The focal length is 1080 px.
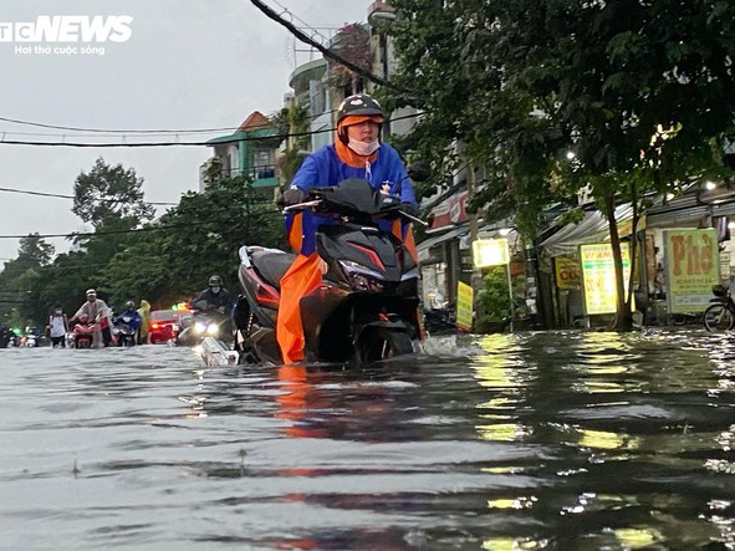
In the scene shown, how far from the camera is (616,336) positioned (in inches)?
461

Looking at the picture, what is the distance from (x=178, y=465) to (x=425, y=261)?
114 ft

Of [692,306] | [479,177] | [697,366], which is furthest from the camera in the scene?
[479,177]

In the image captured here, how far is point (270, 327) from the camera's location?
687 cm

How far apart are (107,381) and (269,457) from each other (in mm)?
3919

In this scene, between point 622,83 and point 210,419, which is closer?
point 210,419

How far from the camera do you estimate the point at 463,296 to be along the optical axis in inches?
832

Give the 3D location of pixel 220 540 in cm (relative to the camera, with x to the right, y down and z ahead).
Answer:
(-22, 40, 163)

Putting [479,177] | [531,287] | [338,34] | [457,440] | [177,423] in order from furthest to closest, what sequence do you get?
[338,34]
[479,177]
[531,287]
[177,423]
[457,440]

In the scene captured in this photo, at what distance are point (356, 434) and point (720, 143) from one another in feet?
35.5

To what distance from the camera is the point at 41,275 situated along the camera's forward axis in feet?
231

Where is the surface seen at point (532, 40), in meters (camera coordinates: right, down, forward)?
(1.82, -2.58, 11.84)

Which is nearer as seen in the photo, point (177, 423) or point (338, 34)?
point (177, 423)

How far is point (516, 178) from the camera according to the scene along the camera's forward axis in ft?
48.7

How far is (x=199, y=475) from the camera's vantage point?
2.29 metres

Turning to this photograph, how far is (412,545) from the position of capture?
1.54 metres

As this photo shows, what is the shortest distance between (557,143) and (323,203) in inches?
308

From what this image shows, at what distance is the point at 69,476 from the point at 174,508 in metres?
0.54

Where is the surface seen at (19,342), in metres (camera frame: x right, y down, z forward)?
(-15.61, 3.01, 48.29)

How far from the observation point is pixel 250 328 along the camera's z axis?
7.35 m

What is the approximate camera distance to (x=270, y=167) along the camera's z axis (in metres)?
67.7

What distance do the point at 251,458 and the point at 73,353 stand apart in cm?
1256

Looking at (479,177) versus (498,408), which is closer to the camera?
(498,408)
